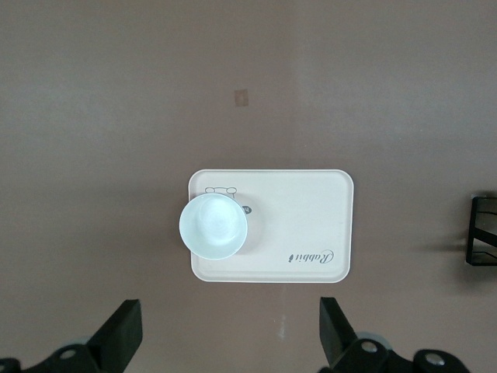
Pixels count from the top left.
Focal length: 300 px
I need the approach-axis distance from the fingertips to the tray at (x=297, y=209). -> roughly 15.9 in
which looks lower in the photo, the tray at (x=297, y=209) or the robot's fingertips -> the robot's fingertips
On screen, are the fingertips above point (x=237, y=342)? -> yes
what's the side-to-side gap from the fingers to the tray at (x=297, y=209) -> right 3.9 in
